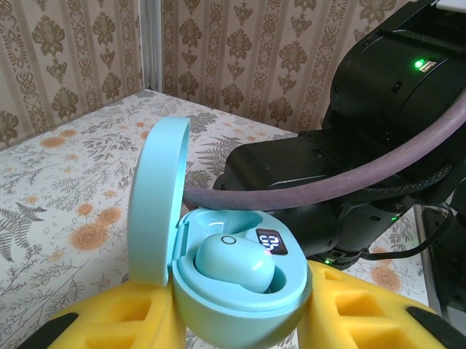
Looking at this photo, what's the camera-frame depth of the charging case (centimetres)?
6.2 cm.
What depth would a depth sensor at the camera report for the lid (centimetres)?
5.6 cm.
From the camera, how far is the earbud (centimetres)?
7.0 cm.
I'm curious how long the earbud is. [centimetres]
2.1 cm.
